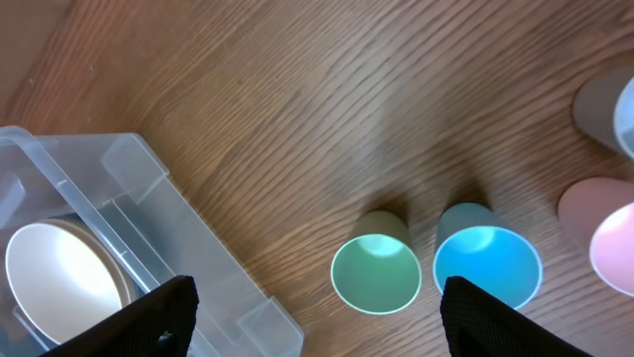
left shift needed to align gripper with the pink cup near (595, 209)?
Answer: No
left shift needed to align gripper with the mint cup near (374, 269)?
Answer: No
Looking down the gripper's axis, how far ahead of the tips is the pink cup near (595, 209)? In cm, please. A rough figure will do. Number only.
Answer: 13
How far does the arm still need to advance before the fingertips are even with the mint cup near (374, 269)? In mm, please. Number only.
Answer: 191
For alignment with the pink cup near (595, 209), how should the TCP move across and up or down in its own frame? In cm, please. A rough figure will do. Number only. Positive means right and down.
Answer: 21, 5
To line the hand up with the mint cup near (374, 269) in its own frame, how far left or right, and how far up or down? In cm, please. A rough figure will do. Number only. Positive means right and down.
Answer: 6, 15
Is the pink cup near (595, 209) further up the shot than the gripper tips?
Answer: Yes
